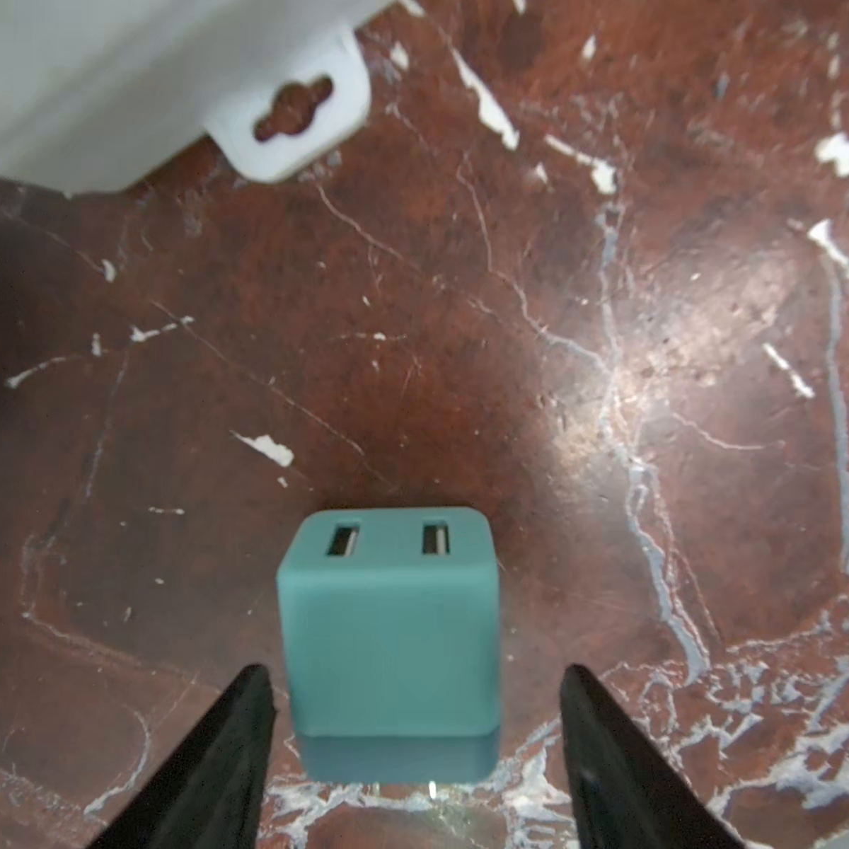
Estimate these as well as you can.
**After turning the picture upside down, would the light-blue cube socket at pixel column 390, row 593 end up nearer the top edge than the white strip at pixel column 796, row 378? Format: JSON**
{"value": "yes"}

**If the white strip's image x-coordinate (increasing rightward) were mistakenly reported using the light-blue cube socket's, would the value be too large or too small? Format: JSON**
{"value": "too small"}

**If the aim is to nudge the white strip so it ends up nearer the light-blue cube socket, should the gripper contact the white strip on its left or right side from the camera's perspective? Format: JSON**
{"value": "right"}

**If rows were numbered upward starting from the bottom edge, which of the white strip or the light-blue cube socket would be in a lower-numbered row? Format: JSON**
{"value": "the light-blue cube socket"}

